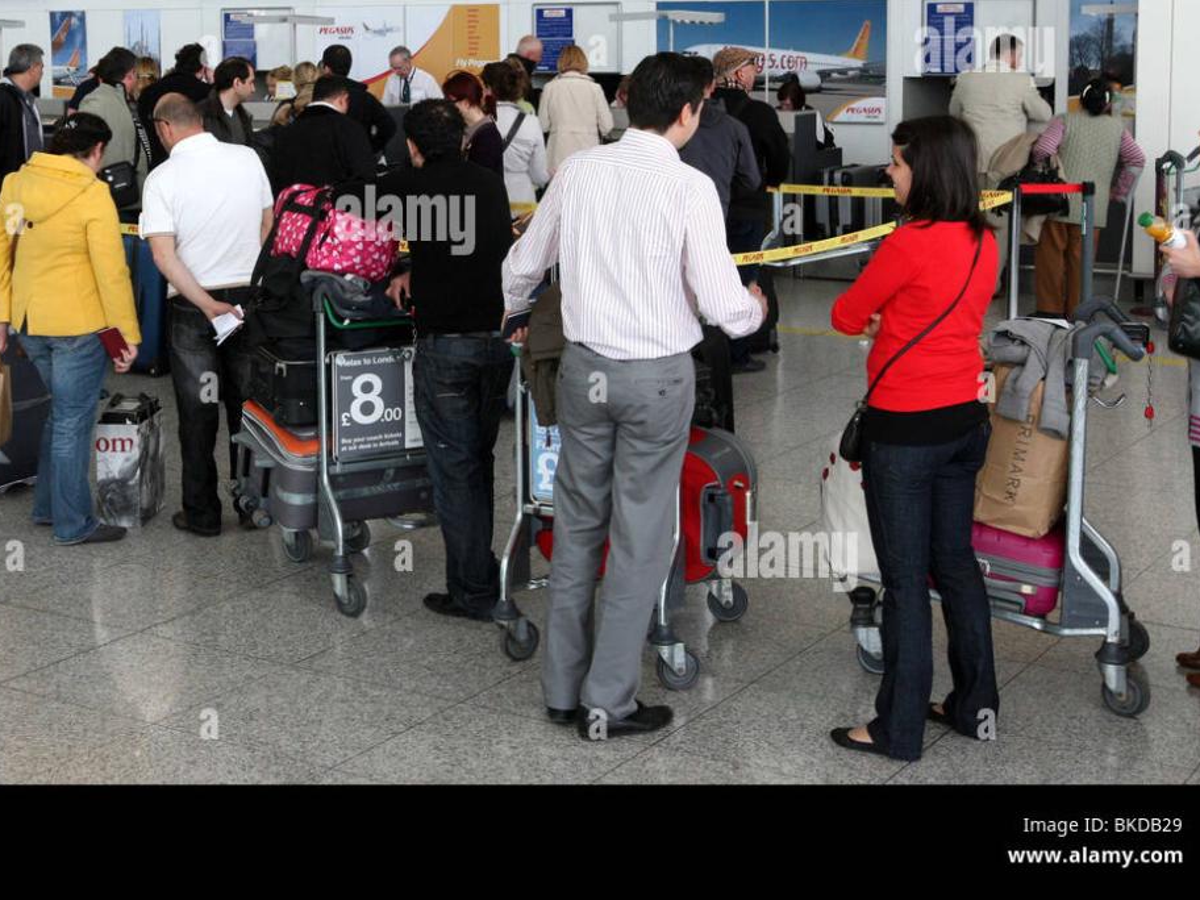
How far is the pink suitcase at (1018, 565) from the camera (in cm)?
453.9
